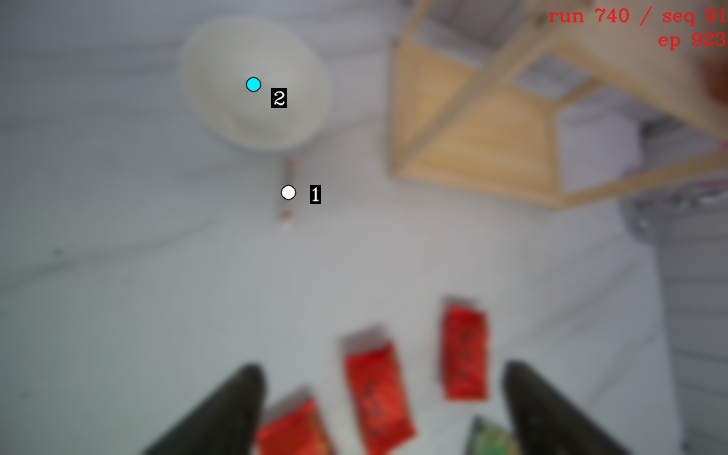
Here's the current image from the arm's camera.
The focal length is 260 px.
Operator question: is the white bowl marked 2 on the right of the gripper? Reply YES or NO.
NO
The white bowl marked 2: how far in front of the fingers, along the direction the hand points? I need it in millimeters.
239
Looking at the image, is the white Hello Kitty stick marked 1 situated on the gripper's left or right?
left
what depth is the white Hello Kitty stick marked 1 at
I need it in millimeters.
268
